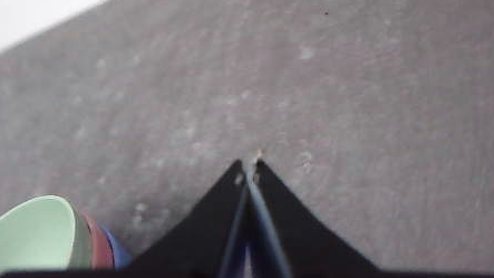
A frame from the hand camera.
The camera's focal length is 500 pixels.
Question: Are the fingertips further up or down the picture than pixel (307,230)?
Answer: Up

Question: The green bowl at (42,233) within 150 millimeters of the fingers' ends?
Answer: No

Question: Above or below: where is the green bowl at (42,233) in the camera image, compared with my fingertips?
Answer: Below

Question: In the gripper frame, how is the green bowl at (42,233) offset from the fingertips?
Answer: Left 164 millimeters, down 192 millimeters and forward 216 millimeters

